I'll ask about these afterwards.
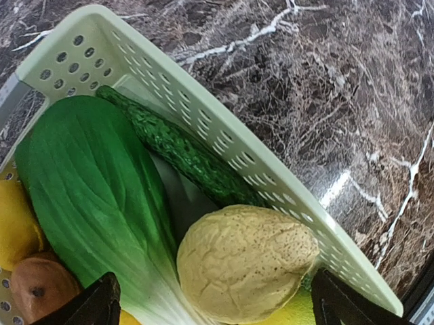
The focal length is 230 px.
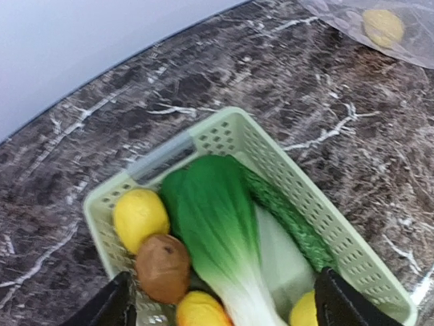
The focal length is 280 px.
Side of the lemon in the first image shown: left.
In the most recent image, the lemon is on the left.
